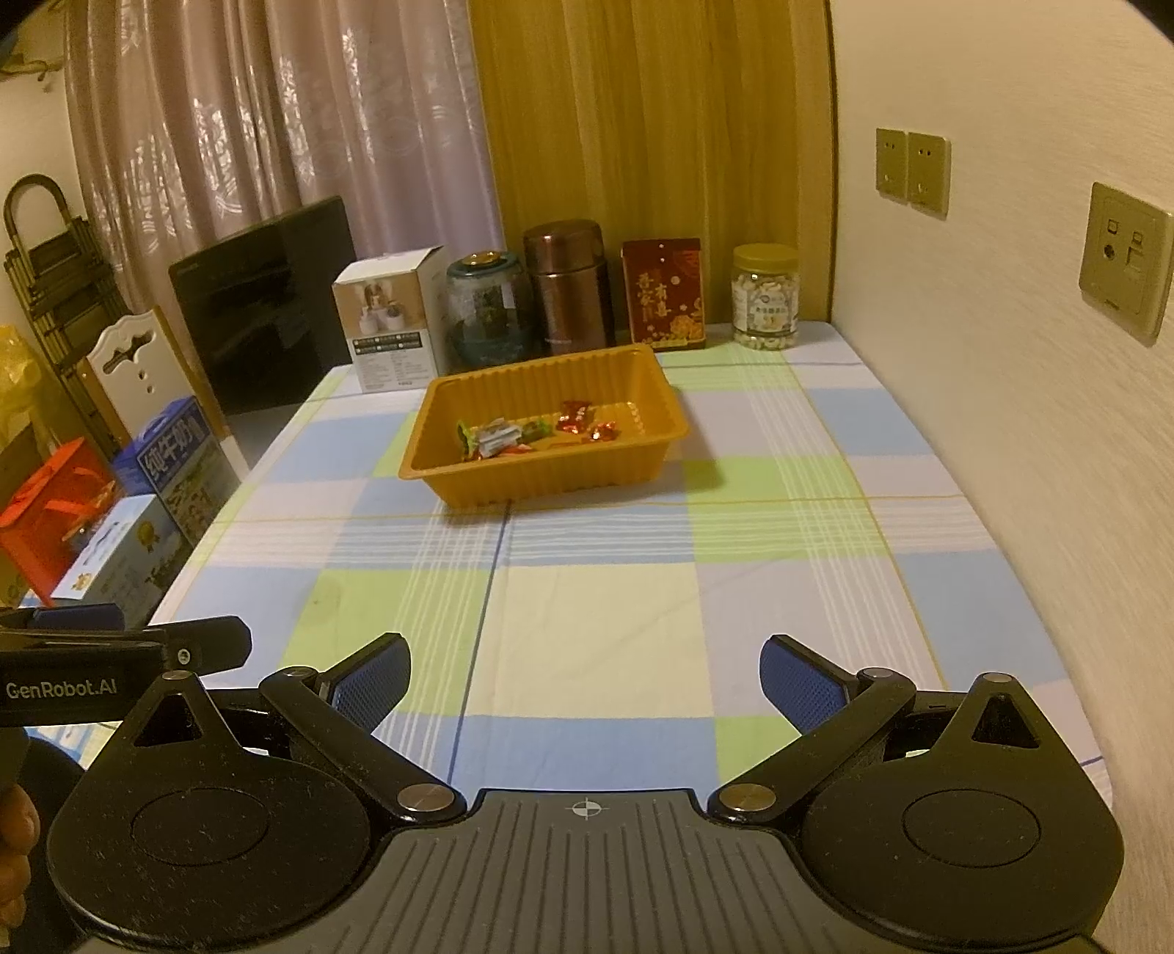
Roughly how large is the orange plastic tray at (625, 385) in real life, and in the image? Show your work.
True span ≈ 27.8 cm
Edge pixels: (407, 447), (680, 407)
Apparent span = √((680 − 407)² + (447 − 407)²) = 276 px
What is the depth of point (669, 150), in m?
0.662
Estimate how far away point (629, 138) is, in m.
0.654
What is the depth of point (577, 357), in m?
0.651
